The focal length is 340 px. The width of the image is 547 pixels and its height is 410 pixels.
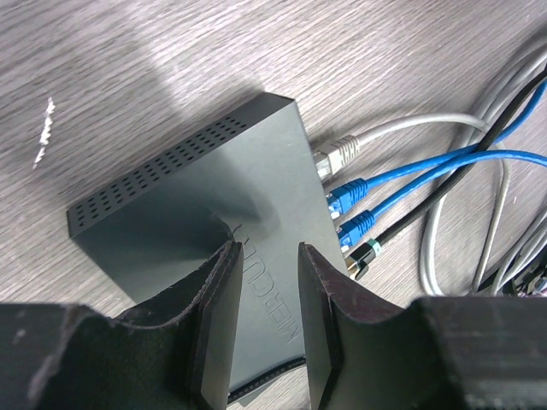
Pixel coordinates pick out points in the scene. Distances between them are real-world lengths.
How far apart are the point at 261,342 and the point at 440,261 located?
0.219 m

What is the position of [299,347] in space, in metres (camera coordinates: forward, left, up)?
(0.212, -0.016, -0.089)

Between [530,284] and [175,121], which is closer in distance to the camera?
[175,121]

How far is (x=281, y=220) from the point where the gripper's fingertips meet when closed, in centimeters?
1.7

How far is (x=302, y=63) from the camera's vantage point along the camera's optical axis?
6.29 inches

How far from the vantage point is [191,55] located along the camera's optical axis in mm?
132

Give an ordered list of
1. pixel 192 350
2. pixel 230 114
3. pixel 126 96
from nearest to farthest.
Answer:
1. pixel 192 350
2. pixel 126 96
3. pixel 230 114

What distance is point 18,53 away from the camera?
10.5 centimetres

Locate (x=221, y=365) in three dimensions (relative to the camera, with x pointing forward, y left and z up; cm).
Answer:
(10.0, 1.6, -4.8)

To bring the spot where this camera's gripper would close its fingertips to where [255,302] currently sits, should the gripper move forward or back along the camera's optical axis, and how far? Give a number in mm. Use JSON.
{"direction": "forward", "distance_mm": 24}

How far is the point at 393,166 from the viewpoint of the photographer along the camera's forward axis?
22.7 cm

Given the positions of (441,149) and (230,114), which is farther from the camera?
(441,149)

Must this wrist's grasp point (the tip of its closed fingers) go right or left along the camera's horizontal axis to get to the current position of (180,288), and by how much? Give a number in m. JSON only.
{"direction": "left", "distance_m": 0.022}

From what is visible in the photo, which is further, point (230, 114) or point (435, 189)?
point (435, 189)

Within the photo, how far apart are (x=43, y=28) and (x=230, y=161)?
0.074 metres

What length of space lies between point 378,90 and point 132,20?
13.3 cm

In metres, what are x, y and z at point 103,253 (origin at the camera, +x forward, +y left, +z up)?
(0.121, 0.062, -0.017)

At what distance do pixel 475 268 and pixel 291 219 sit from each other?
0.320 m

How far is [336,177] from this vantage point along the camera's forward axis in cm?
20.3

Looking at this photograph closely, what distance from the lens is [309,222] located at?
0.170 m

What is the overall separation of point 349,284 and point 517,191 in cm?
35.4

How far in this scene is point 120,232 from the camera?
0.122m

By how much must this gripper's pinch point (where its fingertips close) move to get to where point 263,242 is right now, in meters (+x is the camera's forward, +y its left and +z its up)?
(0.010, 0.002, 0.001)

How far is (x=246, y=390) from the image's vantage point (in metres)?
0.197

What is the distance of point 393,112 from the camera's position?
206 millimetres

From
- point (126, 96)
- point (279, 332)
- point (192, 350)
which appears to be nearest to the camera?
point (192, 350)

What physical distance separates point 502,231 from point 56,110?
430mm
